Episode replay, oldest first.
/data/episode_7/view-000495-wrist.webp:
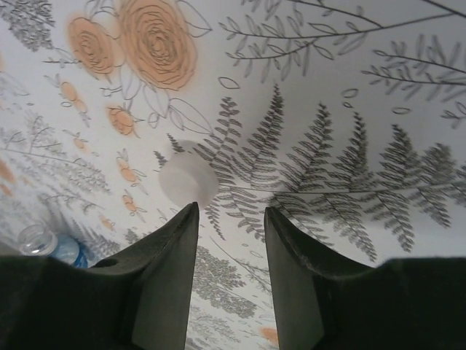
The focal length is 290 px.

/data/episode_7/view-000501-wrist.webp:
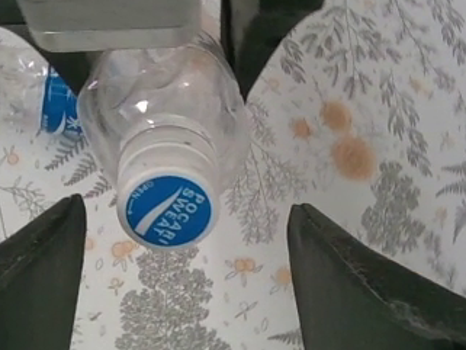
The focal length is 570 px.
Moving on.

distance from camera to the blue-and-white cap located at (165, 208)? 16.1 centimetres
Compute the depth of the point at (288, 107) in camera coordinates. 51.8 centimetres
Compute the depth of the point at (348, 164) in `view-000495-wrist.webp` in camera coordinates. 11.2 centimetres
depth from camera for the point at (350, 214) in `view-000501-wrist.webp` 50.1 centimetres
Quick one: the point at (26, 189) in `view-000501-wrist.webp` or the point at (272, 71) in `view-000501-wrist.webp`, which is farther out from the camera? the point at (272, 71) in `view-000501-wrist.webp`
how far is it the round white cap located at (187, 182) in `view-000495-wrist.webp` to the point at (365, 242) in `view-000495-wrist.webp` 9.5 centimetres
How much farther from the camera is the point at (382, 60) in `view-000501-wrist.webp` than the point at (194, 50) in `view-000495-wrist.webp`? 45.2 centimetres
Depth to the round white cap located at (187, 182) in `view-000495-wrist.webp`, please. 16.0 centimetres
